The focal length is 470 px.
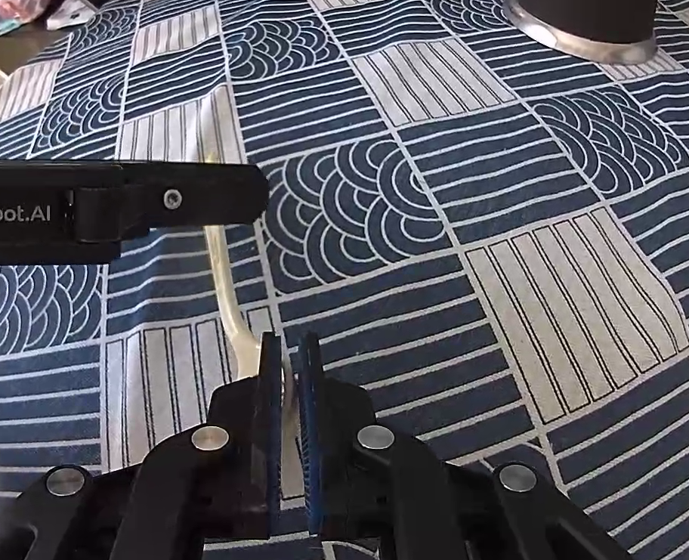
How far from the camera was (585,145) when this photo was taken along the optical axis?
0.20 m

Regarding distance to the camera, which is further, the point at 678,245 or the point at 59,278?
the point at 59,278

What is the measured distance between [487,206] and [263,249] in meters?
0.10

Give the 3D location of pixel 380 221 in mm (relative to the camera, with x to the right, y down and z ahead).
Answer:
(15, -23, 188)

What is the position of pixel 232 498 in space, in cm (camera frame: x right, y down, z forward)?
(-1.8, 3.7, 7.1)

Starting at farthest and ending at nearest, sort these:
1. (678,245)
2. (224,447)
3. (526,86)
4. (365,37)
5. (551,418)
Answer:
(365,37) → (526,86) → (678,245) → (551,418) → (224,447)

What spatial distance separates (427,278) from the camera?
17.2 cm

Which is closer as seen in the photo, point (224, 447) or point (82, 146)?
point (224, 447)

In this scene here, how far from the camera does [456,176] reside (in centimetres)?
19.7

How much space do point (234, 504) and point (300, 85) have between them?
230mm

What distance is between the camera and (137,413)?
15.2 centimetres

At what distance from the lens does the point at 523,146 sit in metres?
0.20

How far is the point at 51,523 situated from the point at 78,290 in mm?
155

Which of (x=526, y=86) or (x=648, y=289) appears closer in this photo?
(x=648, y=289)

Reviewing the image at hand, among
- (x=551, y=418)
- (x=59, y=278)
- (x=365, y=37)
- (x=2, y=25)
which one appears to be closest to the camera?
(x=551, y=418)

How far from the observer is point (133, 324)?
172 mm

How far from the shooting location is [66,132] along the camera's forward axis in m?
0.26

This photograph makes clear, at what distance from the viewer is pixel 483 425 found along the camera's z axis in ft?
0.46

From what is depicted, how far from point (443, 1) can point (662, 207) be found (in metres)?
0.21

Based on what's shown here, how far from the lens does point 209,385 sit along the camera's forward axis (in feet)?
0.52

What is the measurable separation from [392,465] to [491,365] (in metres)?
0.09

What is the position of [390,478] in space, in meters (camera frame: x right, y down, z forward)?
(0.009, 0.034, 0.074)

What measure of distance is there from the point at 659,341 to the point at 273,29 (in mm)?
297
